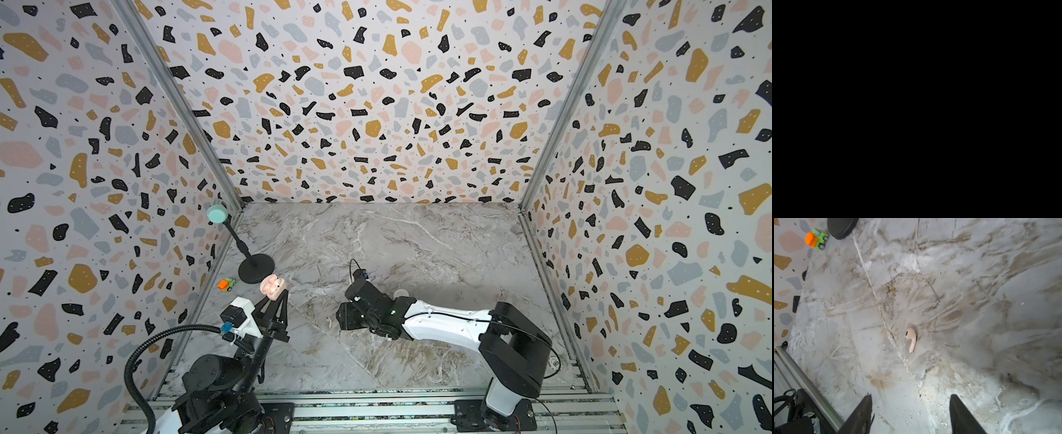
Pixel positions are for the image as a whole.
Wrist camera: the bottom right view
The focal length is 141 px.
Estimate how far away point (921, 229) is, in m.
0.224
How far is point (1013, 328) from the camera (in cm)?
15.0
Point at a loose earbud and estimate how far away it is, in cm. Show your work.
Pixel: (912, 333)
Opposite edges: (909, 328), (914, 348)
Apparent size = √((914 − 909)² + (348 − 328)²) = 21 px
Real size ≈ 2.9 cm
Depth = focal length × real size ÷ apparent size = 141 × 2.9 ÷ 21 = 19.5 cm
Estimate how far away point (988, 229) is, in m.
0.174
